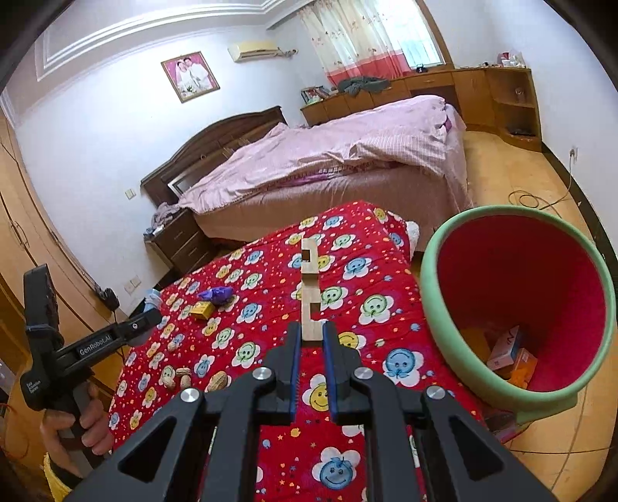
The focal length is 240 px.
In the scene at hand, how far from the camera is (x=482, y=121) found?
177.2 cm

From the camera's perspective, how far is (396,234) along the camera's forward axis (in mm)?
459

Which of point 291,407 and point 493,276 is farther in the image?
point 493,276

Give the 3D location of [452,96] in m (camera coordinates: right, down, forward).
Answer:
(1.685, -2.036, 1.859)

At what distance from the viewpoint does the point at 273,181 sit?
3.793 ft

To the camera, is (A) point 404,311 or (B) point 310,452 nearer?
(B) point 310,452

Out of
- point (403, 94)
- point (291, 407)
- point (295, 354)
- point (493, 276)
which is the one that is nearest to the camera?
point (291, 407)

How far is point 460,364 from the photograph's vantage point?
0.464 ft

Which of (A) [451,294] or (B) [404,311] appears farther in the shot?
(A) [451,294]

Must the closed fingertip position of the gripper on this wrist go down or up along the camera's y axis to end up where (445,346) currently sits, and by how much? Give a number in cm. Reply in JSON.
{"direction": "down", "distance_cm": 2.4}

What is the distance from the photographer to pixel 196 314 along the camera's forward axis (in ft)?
1.186

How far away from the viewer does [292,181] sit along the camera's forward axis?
108.5 centimetres

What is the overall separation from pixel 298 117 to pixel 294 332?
3807 millimetres

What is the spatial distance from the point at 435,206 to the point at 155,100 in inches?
104.43

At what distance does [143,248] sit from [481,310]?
236.3 centimetres

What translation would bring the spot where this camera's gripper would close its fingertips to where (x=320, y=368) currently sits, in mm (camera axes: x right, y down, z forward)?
(9, 60, 87)

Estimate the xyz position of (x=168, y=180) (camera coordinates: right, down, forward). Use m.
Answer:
(-1.351, -0.842, 1.877)

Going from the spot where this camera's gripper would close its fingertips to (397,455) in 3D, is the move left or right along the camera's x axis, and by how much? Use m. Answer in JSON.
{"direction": "right", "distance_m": 0.020}

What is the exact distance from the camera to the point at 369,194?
83.5cm

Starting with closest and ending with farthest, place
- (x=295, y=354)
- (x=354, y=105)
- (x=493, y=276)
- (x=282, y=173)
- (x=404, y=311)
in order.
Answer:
(x=295, y=354) → (x=404, y=311) → (x=493, y=276) → (x=282, y=173) → (x=354, y=105)

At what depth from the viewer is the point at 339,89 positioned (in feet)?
8.784

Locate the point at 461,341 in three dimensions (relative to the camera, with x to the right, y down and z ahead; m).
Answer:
(0.114, 0.055, 0.146)

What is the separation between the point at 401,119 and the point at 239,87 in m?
2.373

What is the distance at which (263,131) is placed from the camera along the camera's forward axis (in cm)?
255.1

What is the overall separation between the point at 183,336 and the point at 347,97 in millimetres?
3449

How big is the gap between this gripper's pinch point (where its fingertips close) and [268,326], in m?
0.175

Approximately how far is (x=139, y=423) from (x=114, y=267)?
2.023 meters
